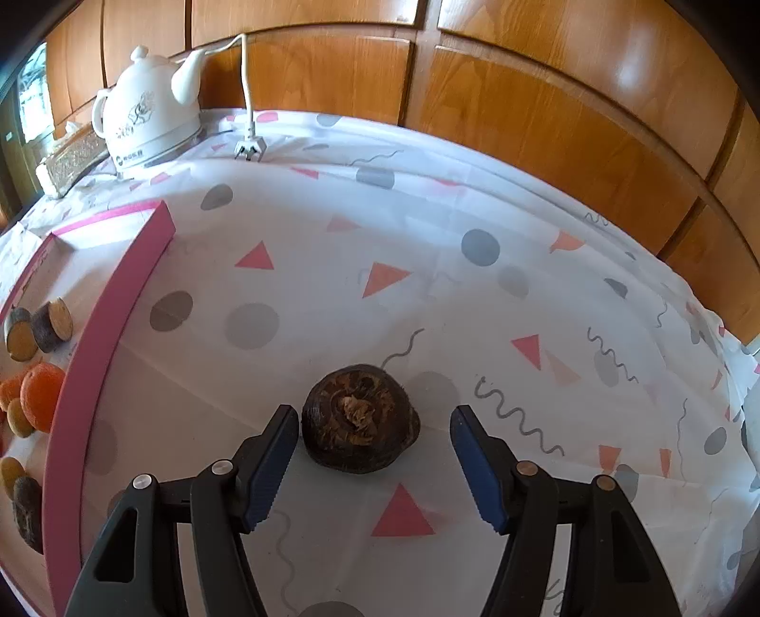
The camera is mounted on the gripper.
Measured from the camera, the dark brown rough round fruit seen at (360, 420) is 0.105 m away.
In reality, the dark brown rough round fruit seen at (360, 420) is 0.046 m wide.
